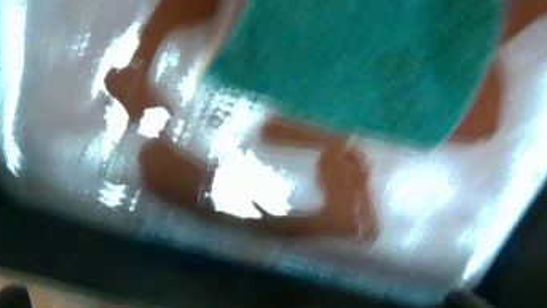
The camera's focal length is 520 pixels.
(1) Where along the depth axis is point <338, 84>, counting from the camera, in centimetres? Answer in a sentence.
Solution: The distance between the lens and point <338, 84> is 13.0 cm.
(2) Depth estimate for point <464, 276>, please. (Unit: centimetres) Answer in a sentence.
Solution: In camera coordinates, point <464, 276> has a depth of 18.8 cm.
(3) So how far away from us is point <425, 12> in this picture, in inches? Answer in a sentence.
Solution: Point <425, 12> has a depth from the camera of 4.9 in.
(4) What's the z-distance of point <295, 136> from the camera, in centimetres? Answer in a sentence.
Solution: Point <295, 136> appears at a camera distance of 16.3 cm.
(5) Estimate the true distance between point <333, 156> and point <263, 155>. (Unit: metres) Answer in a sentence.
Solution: The distance separating point <333, 156> and point <263, 155> is roughly 0.022 m.
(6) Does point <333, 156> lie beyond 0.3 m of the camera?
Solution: no
